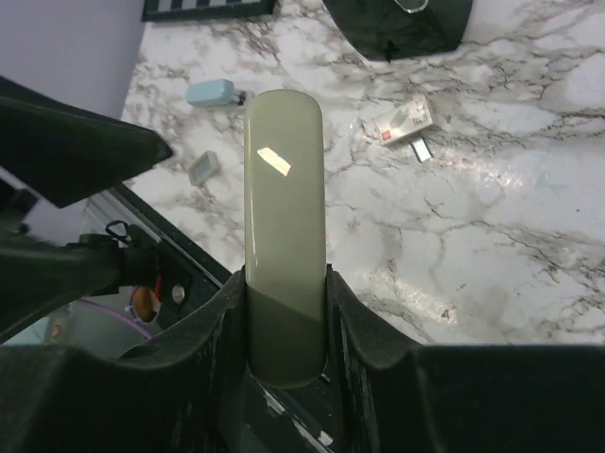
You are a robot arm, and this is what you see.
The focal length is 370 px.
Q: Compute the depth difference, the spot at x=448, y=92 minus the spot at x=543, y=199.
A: 4.9 cm.
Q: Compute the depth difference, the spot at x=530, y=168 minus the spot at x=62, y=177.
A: 14.6 cm.
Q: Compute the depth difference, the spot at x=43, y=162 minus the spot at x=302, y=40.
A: -30.2 cm.
